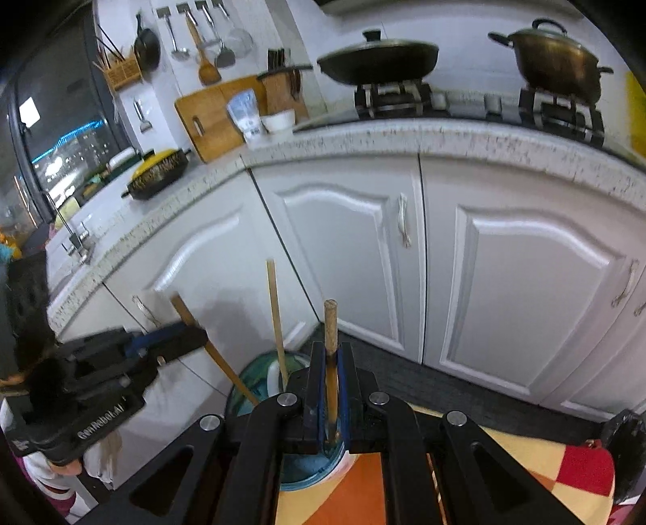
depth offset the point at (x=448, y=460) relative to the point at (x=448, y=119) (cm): -23.1
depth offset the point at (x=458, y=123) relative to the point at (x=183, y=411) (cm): -35.1
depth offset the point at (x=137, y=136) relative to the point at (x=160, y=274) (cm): 17.6
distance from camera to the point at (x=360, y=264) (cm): 60.8
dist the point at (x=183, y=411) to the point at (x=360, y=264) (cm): 69.0
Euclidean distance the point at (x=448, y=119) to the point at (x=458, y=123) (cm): 3.6
